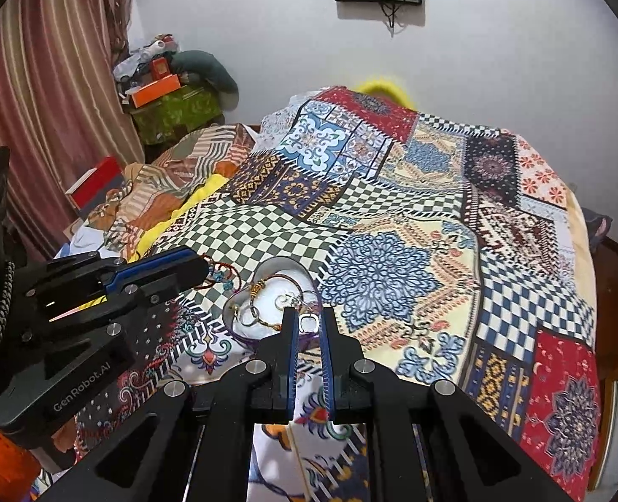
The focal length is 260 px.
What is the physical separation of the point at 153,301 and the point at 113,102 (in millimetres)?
1811

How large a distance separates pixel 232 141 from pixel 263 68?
0.707 meters

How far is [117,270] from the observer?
0.373 feet

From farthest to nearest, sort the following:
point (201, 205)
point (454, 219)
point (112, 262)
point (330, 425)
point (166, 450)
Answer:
point (201, 205)
point (454, 219)
point (330, 425)
point (112, 262)
point (166, 450)

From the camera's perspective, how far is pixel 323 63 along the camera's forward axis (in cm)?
109.0

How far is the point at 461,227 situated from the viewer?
295 mm

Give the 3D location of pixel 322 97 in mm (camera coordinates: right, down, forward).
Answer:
(35, -366, 547)

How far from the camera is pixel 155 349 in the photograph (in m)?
0.235

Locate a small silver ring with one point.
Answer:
(308, 322)

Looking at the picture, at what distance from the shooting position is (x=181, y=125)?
1.012 m

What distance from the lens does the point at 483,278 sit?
0.227 metres

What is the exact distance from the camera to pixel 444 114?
1.038 m

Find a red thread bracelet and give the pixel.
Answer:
(219,275)

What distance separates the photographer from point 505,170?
17.62 inches

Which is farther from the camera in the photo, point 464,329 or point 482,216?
point 482,216

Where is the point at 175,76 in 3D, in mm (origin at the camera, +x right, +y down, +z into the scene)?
(-709, -941, 1025)

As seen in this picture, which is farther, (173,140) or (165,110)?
(173,140)

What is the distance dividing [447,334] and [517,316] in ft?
0.318

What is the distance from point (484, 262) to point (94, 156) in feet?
6.286
